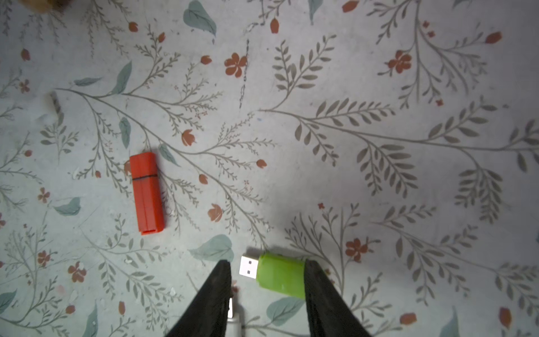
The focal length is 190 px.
(1) Please find the distance between the green USB drive at (277,275) and the gripper's fingertips. I need it in cm. Round it. Reply in plain English.
Solution: Straight-line range from the fingertips to the green USB drive at (277,275): 3cm.
(2) What's the along-axis gap between the gripper tips and the red USB drive at (146,193), in cm? Round it. Use a full sentence.
Solution: For the fingertips to be even with the red USB drive at (146,193), the arm must advance 5cm.
(3) Is the red USB drive at (146,193) left or right of the robot hand? Use a full sentence.
Solution: Aligning the TCP with the red USB drive at (146,193) requires a shift to the left.
